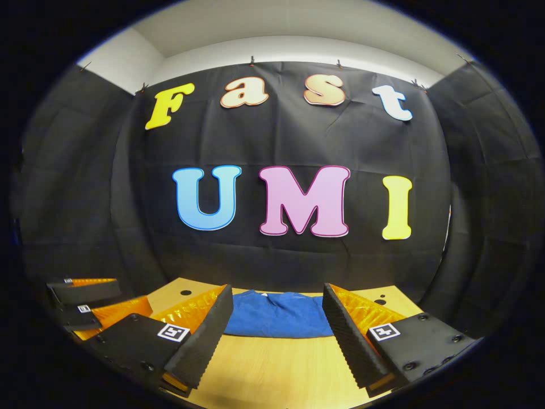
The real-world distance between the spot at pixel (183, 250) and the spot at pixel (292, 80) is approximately 1.093 m.
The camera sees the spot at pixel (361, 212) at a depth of 0.701 m.
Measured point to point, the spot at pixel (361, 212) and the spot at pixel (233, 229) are 0.550 m apart.
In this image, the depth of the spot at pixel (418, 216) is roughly 0.666 m.
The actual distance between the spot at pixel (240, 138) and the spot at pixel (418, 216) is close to 0.924 m.
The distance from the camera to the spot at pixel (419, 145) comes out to 0.647 m.
